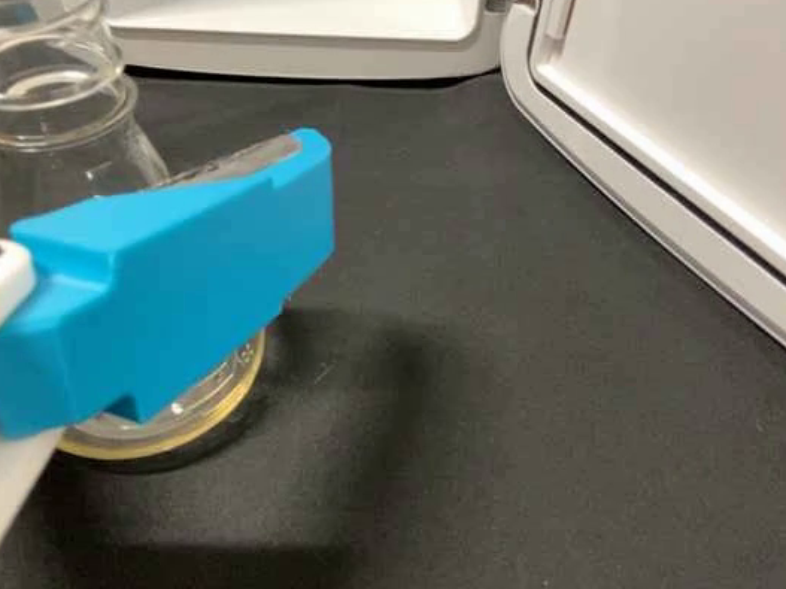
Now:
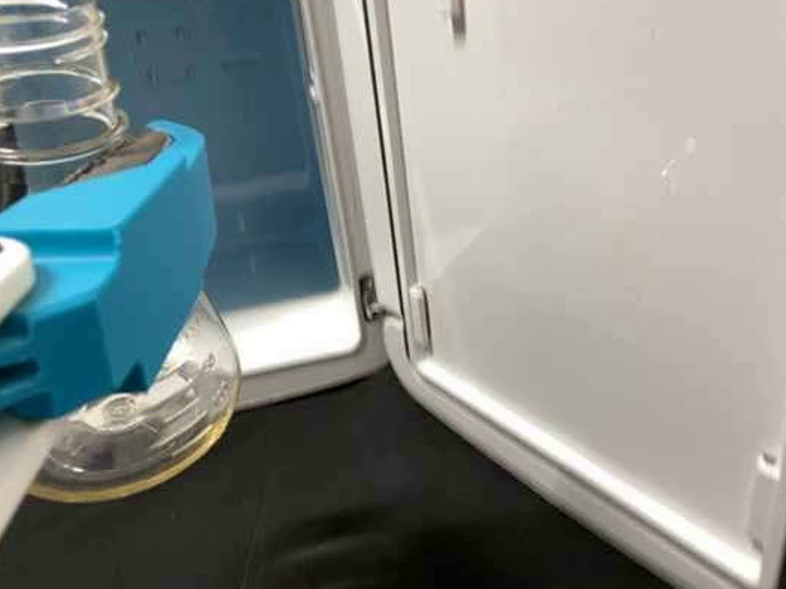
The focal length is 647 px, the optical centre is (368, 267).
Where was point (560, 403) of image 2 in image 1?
[722, 119]
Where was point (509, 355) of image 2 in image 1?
[674, 54]
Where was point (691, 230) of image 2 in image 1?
out of view
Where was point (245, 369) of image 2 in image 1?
[334, 32]
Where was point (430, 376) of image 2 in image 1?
[549, 80]
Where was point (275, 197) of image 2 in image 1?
out of view
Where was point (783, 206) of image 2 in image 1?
out of view
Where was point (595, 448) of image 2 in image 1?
[747, 177]
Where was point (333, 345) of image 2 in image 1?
[437, 31]
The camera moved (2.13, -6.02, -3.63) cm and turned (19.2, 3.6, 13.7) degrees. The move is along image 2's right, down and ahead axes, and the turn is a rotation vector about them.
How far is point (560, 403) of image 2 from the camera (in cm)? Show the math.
In image 1: (722, 119)
Lens distortion: small
Without the rotation = (722, 119) rotated by (-19.2, -3.6, -13.7) degrees = (642, 268)
Parallax in y = 268 - 403 = -135 px
Pixels from centre = 268 - 267 = 1 px
Depth = (focal length * move down - pixels from centre * move ahead) / parallax = (647 * (-6.02) - 1 * (-3.63)) / (-135) = (-3894.94 - (-3.63)) / (-135) = -3891.31 / (-135) = 28.8 cm
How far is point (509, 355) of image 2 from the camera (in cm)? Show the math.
In image 1: (674, 54)
Lens distortion: small
Without the rotation = (674, 54) rotated by (-19.2, -3.6, -13.7) degrees = (579, 223)
Parallax in y = 223 - 355 = -132 px
Pixels from centre = 223 - 267 = -44 px
Depth = (focal length * move down - pixels from centre * move ahead) / parallax = (647 * (-6.02) - (-44) * (-3.63)) / (-132) = (-3894.94 - 159.72) / (-132) = -4054.66 / (-132) = 30.7 cm
